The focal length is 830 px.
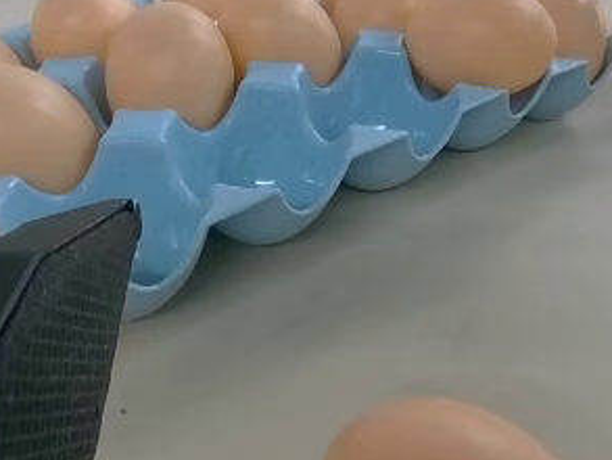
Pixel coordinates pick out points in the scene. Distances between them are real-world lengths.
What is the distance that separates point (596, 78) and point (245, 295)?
159 mm

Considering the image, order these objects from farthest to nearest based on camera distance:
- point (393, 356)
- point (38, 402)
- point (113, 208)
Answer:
point (393, 356)
point (113, 208)
point (38, 402)

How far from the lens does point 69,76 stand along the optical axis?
0.246 m

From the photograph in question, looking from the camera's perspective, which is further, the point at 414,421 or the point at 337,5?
the point at 337,5

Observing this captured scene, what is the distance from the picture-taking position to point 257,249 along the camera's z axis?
0.246m

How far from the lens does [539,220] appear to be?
26.0 cm

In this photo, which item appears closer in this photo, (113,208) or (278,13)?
(113,208)

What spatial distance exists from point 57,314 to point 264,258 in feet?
0.540

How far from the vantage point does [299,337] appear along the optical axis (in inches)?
8.44

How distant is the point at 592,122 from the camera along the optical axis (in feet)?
1.036

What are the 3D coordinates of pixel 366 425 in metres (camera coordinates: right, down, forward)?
(0.011, 0.034, 0.146)

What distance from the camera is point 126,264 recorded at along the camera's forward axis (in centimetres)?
10.1

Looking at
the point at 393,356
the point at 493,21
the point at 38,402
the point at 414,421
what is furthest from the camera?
the point at 493,21

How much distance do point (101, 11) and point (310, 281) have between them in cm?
10.8

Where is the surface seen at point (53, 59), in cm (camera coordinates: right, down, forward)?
(-7.8, -5.3, 25.6)

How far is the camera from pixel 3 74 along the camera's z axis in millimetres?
226

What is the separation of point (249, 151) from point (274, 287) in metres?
0.040

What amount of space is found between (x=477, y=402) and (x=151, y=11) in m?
0.147

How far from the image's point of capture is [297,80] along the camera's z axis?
0.810 ft

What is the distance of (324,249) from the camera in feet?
0.810

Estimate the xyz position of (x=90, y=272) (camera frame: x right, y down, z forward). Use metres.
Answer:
(-0.023, 0.004, 0.089)

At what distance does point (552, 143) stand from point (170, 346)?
0.167 metres
